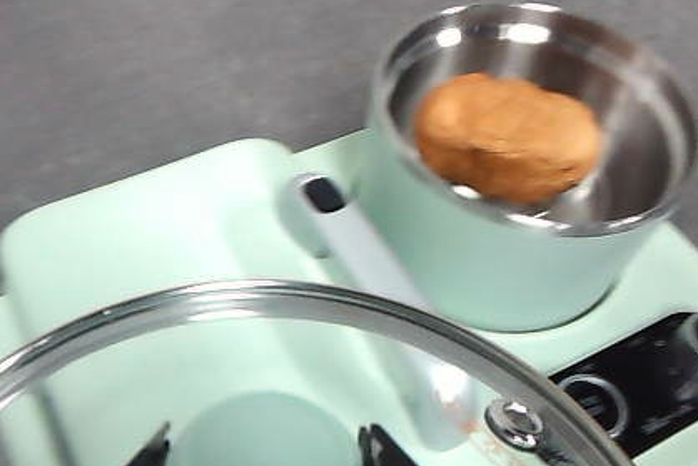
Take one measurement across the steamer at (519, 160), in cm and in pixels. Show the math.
Real span ≈ 15.0 cm
Edge pixels: (386, 54), (633, 251)
Span in pixels = √((633 - 386)² + (251 - 54)²) = 316 px
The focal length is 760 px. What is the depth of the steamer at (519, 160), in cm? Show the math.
Depth = focal length · real span / span in pixels = 760 · 15.0 / 316 = 36.1 cm
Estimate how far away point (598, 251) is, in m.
0.34
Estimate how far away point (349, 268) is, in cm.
33.2
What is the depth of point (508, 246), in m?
0.34
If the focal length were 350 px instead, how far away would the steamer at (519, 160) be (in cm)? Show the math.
Depth = focal length · real span / span in pixels = 350 · 15.0 / 316 = 16.6 cm
